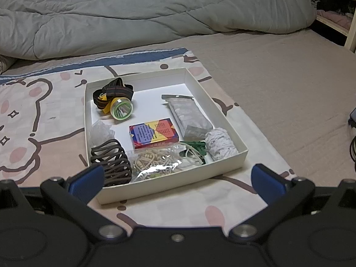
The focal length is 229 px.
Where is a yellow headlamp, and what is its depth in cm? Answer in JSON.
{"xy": [116, 102], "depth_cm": 48.2}
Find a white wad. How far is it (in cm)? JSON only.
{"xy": [220, 143], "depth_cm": 41.0}
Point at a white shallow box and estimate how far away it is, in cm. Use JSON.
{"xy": [228, 125], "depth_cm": 44.8}
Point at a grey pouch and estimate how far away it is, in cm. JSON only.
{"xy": [189, 114], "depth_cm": 50.0}
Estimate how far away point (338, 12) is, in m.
1.046
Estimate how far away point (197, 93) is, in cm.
57.0
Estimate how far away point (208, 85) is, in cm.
59.5
